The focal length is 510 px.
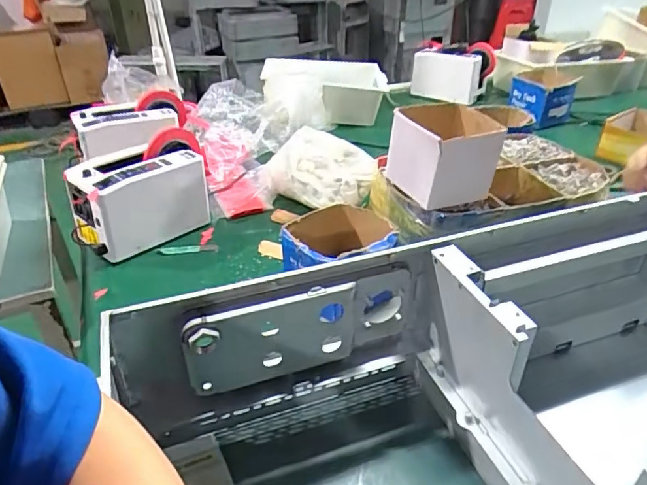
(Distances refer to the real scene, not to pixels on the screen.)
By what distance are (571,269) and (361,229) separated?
0.315 meters

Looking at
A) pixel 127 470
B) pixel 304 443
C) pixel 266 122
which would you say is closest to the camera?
pixel 127 470

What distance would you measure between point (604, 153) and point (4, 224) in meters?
1.333

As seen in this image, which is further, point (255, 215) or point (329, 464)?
point (255, 215)

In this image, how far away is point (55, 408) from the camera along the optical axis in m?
0.276

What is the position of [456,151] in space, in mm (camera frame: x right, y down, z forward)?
(192, -131, 731)

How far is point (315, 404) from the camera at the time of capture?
2.131ft

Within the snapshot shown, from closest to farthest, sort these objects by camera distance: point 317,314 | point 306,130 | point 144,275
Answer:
point 317,314 < point 144,275 < point 306,130

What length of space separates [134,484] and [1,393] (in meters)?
0.083

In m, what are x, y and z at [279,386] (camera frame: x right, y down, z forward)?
(-0.050, 0.163, 0.573)

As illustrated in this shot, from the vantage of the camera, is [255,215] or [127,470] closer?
[127,470]

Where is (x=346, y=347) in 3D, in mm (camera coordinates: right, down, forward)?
(26, 122, 590)

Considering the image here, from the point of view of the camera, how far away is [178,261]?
36.09 inches

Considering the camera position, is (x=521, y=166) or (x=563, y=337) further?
(x=521, y=166)

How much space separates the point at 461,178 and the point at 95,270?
2.099ft

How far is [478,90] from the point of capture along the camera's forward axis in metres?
1.624

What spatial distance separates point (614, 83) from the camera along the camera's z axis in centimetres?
168.6

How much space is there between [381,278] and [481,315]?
0.130 metres

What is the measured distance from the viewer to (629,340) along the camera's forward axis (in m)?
0.763

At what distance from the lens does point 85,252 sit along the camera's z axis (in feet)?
2.930

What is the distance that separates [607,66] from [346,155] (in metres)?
1.130

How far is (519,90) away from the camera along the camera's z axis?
1446mm

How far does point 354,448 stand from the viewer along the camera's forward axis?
0.601 metres
